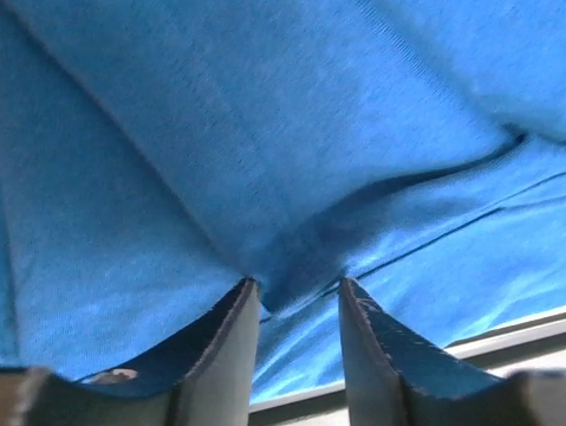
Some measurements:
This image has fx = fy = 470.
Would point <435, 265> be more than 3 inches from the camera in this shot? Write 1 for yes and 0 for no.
1
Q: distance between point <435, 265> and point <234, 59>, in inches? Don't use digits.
four inches
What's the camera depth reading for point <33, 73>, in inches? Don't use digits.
four inches
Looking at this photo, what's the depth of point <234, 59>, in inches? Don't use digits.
four inches
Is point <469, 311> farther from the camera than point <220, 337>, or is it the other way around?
point <469, 311>
